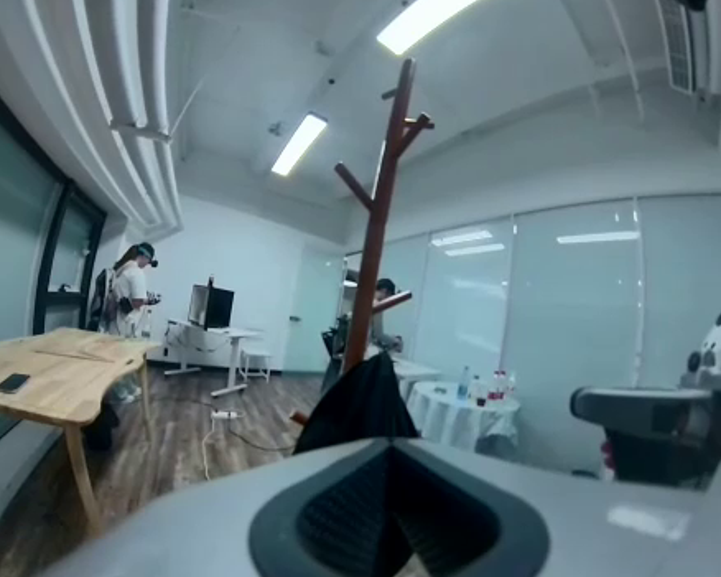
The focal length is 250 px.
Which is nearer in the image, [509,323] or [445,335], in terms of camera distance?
[509,323]

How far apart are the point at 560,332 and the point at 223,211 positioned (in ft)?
15.368

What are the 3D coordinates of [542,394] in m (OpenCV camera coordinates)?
(1.527, 0.865, 1.650)

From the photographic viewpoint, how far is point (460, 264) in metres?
2.712

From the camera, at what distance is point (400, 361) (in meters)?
2.769

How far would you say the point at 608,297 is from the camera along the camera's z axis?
56.07 inches

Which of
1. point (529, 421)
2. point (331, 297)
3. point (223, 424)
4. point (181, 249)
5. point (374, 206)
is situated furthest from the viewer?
point (331, 297)

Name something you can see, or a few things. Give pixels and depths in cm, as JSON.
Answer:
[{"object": "brown wooden coat rack", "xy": [379, 221], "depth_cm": 42.7}]

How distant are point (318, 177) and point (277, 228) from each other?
1.129m

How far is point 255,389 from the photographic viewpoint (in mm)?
3236

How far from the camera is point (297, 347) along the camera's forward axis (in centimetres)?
432.3

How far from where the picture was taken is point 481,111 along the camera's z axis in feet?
7.646

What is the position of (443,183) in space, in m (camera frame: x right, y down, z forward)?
(1.100, -1.445, 3.195)

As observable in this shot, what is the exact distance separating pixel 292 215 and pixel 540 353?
4.268 metres

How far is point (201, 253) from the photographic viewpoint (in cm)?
357.1

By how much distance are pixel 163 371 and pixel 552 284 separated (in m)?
4.823

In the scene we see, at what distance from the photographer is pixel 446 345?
8.434 feet

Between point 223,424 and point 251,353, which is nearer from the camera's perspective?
point 223,424
